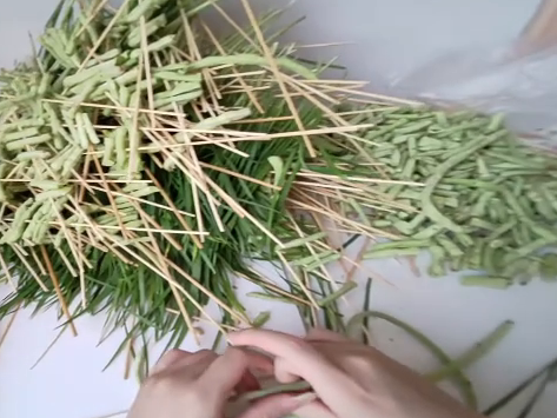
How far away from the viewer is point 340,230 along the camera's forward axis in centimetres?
45.5

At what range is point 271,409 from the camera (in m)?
0.23

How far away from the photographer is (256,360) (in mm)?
250

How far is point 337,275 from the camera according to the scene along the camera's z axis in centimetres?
40.6

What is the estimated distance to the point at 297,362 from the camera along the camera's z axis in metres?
0.22

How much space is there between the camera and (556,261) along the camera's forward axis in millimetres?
445

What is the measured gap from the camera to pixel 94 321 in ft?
1.07

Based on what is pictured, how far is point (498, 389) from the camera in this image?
1.091 ft

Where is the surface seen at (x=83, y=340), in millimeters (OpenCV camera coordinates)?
(-180, 165, 314)

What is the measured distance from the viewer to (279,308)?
365mm

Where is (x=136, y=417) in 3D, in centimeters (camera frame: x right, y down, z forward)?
(-8.8, 17.3, 21.7)

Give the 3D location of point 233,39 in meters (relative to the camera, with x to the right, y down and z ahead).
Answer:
(-0.054, -0.253, 0.427)
